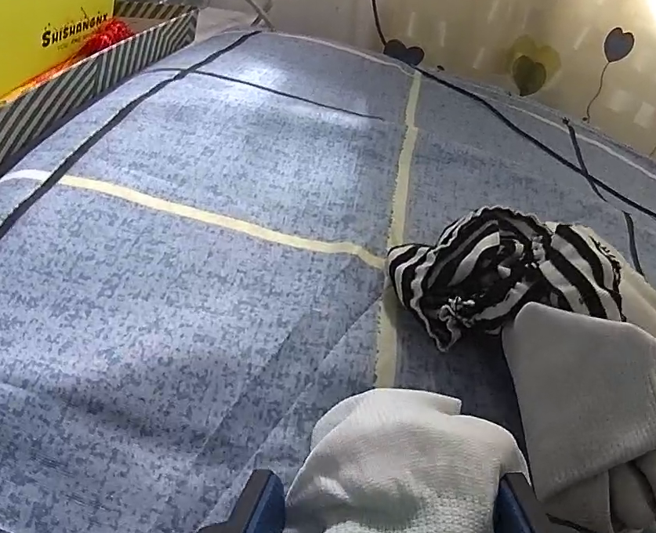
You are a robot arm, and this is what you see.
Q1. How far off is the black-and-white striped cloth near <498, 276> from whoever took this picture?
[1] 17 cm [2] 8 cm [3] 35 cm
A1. 1

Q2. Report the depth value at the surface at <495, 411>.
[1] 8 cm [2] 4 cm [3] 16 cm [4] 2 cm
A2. 3

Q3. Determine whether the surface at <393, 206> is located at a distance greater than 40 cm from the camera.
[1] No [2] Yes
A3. 1

